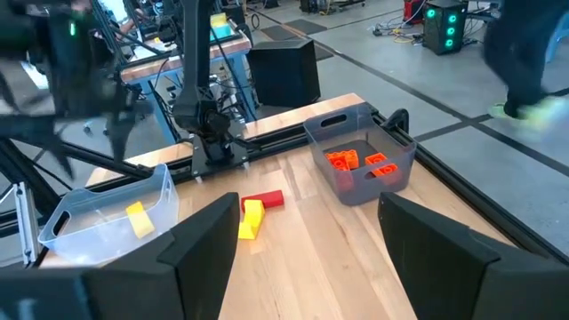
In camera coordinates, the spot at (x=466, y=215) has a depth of 0.41 meters.
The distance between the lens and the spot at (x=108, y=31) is 1.64 meters.
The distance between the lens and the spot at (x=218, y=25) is 2.01 meters.
